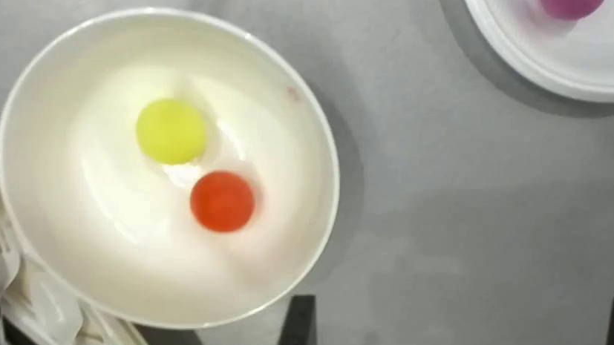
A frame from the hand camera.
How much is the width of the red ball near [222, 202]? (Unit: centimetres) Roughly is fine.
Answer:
4 centimetres.
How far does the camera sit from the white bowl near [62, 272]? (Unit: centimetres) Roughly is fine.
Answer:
31 centimetres.
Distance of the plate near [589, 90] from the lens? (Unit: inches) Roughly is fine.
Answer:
14 inches.
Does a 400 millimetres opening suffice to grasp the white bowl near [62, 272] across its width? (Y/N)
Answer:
Y.
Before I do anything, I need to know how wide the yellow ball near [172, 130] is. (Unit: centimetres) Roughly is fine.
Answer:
4 centimetres.
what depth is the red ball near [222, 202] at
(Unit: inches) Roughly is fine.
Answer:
13 inches.
